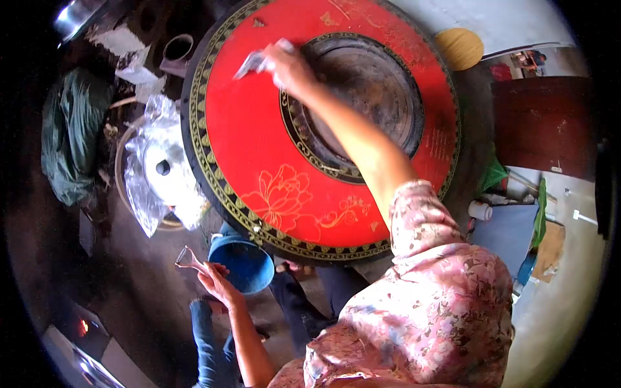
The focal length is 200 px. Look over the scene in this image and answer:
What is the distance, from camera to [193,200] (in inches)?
23.18

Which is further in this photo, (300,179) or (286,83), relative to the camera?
(300,179)

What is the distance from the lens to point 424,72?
1.713ft

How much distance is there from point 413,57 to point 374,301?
722 mm

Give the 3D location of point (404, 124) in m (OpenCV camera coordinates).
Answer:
(0.295, -0.203, 0.536)

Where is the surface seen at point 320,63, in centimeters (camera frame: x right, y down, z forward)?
(3.1, -33.5, 44.4)

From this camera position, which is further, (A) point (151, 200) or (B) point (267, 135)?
(A) point (151, 200)

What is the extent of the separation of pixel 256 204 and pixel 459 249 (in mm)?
438

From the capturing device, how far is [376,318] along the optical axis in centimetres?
21.2

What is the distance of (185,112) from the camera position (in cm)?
39.6

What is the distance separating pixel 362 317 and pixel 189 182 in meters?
0.613

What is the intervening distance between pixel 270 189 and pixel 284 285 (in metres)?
0.952

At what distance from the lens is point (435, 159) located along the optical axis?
0.592m

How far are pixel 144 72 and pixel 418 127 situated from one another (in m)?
1.110

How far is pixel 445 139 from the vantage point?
592 mm

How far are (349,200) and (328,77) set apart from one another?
0.337 meters

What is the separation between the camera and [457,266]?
0.401 feet

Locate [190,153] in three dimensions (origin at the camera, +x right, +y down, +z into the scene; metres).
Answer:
(-0.288, -0.092, 0.421)

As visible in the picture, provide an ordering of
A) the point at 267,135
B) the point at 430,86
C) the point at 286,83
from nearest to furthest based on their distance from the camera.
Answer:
1. the point at 286,83
2. the point at 267,135
3. the point at 430,86

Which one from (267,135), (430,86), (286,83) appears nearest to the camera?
(286,83)

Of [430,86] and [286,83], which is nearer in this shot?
[286,83]

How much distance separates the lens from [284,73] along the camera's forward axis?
383 millimetres

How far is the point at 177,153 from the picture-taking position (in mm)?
544
